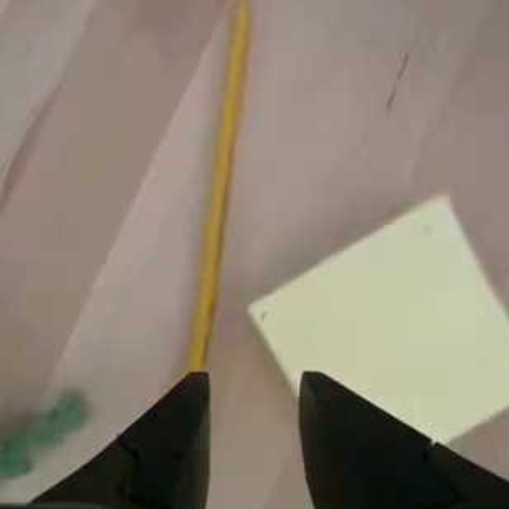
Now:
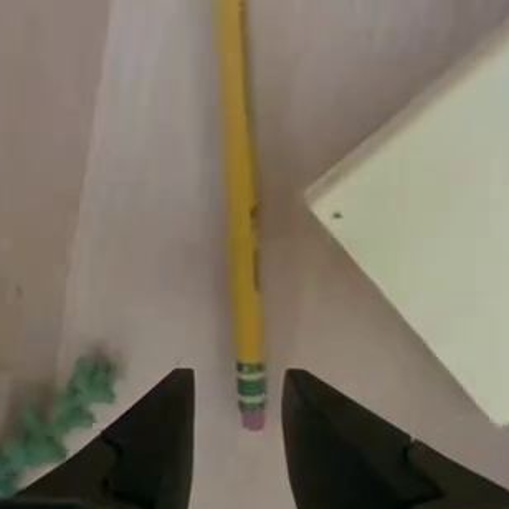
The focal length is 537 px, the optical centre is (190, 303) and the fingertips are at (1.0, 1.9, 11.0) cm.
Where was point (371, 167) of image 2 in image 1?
[288, 290]
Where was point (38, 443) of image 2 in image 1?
[14, 452]
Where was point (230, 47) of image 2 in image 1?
[214, 210]
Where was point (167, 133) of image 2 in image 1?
[164, 253]
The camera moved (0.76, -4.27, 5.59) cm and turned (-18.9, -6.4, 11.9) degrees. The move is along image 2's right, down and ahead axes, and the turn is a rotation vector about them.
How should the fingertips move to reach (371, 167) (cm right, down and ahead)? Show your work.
Same point in image 1: (288, 290)
Lens distortion: small
Corrected for the turn = (288, 290) rotated by (18.9, 6.4, -11.9) degrees = (336, 73)
Parallax in y = 73 − 167 = -94 px
Pixels from centre = 73 − 303 = -230 px
Depth = (focal length × move down − pixels from centre × move ahead) ÷ parallax = (537 × (-4.27) − (-230) × 5.59) ÷ (-94) = (-2292.99 − (-1285.7)) ÷ (-94) = -1007.29 ÷ (-94) = 10.7 cm
Right of the camera = (x − centre x) × depth ÷ focal length = (371 − 190) × 10.7 ÷ 537 = 3.6 cm
Down from the camera = (y − centre y) × depth ÷ focal length = (167 − 303) × 10.7 ÷ 537 = -2.7 cm
From the fingertips = (right, down, depth) − fingertips = (3.6, -2.7, 10.7) − (1.0, 1.9, 11.0) = (2.6, -4.6, -0.3) cm
Between the fingers? no
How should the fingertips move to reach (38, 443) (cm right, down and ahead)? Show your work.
Same point in image 1: (14, 452)
Lens distortion: small
Corrected for the turn = (14, 452) rotated by (18.9, 6.4, -11.9) degrees = (99, 295)
Parallax in y = 295 − 443 = -148 px
Pixels from centre = 295 − 303 = -8 px
Depth = (focal length × move down − pixels from centre × move ahead) ÷ parallax = (537 × (-4.27) − (-8) × 5.59) ÷ (-148) = (-2292.99 − (-44.72)) ÷ (-148) = -2248.27 ÷ (-148) = 15.2 cm
Right of the camera = (x − centre x) × depth ÷ focal length = (38 − 190) × 15.2 ÷ 537 = -4.3 cm
Down from the camera = (y − centre y) × depth ÷ focal length = (443 − 303) × 15.2 ÷ 537 = 4.0 cm
From the fingertips = (right, down, depth) − fingertips = (-4.3, 4.0, 15.2) − (1.0, 1.9, 11.0) = (-5.3, 2.1, 4.2) cm
Between the fingers? no
